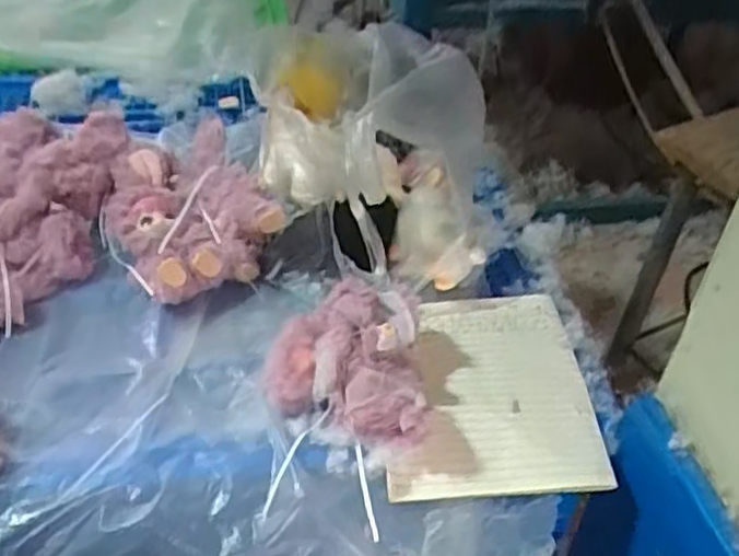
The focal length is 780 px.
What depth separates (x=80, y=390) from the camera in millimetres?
622

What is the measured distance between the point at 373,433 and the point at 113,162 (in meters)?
0.408

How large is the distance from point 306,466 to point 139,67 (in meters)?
0.631

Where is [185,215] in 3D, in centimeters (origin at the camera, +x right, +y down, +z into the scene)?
(-17.4, -5.9, 73.9)

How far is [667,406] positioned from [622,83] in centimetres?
121.8

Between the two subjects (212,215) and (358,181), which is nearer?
(358,181)

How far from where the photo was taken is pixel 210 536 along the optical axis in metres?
0.556

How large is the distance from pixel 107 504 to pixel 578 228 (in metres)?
1.347

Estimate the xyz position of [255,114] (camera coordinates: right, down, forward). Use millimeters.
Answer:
(-137, -196, 938)

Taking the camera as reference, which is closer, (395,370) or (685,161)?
(395,370)

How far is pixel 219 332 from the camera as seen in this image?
69.0 cm

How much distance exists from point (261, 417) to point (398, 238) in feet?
0.715

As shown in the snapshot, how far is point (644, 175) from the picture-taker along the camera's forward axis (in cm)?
171.3

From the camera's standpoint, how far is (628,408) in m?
0.605

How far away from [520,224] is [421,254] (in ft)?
0.496

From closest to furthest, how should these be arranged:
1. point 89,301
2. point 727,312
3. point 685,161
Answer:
point 727,312 → point 89,301 → point 685,161

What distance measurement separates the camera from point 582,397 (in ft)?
2.050

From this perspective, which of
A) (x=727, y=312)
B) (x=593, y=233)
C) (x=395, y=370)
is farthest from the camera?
(x=593, y=233)

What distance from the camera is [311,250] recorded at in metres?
0.719

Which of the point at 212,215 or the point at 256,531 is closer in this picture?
the point at 256,531

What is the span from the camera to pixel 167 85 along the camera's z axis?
36.89 inches

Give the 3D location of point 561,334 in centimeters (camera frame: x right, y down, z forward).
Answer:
(16.6, 4.9, 67.9)

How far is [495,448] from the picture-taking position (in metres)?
0.597
